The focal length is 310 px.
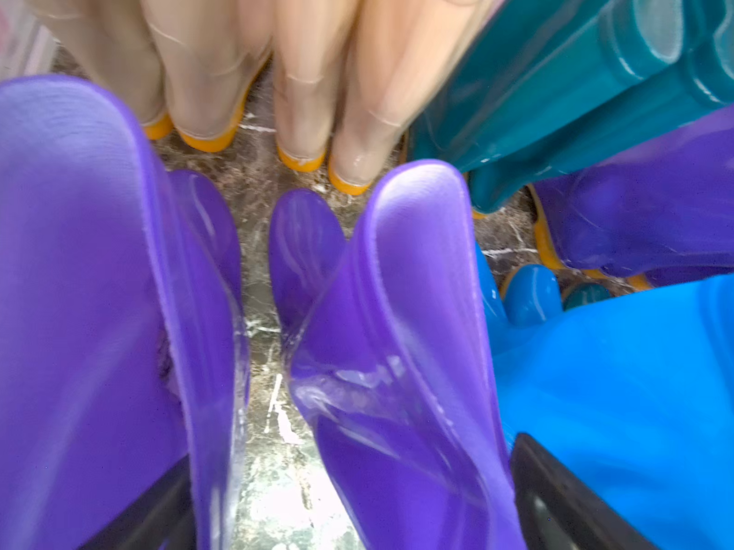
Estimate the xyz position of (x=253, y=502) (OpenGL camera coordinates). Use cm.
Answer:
(-11.3, -21.1, -30.5)

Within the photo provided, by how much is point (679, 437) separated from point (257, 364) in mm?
333

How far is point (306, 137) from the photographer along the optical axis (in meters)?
0.31

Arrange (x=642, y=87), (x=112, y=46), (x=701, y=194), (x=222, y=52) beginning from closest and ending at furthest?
1. (x=642, y=87)
2. (x=112, y=46)
3. (x=222, y=52)
4. (x=701, y=194)

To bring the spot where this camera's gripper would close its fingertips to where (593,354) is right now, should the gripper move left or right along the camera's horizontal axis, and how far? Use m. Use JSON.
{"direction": "right", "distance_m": 0.166}

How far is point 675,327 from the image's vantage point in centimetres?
17.5

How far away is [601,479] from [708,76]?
255 mm

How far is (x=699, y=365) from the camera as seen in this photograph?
16.4cm

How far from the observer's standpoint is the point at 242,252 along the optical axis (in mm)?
342

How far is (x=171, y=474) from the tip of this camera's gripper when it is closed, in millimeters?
52

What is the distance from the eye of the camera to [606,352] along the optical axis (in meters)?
0.22

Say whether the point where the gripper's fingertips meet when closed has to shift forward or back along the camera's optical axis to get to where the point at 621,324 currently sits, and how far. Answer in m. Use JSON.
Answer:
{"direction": "forward", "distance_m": 0.112}

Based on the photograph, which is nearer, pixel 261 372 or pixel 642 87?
pixel 642 87

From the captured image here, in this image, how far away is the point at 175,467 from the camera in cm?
7.8

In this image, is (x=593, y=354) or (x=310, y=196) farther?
(x=310, y=196)

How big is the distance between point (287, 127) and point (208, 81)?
74mm

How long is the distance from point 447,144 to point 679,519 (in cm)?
31.0

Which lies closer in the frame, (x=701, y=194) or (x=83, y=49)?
(x=83, y=49)

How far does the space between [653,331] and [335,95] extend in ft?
0.94

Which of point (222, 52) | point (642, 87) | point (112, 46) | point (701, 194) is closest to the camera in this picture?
point (642, 87)

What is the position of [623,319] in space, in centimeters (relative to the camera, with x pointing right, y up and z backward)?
(17.2, -2.8, -20.7)

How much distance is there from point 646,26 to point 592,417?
0.23 meters

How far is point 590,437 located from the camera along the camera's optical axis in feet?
0.77

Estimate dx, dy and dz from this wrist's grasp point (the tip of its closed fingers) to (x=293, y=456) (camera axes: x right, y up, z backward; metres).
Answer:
(-0.077, -0.128, -0.227)

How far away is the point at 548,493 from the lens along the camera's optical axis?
74 millimetres

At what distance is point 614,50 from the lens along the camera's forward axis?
0.545 ft

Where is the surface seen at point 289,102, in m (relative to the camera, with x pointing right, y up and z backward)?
(-0.069, 0.143, -0.271)
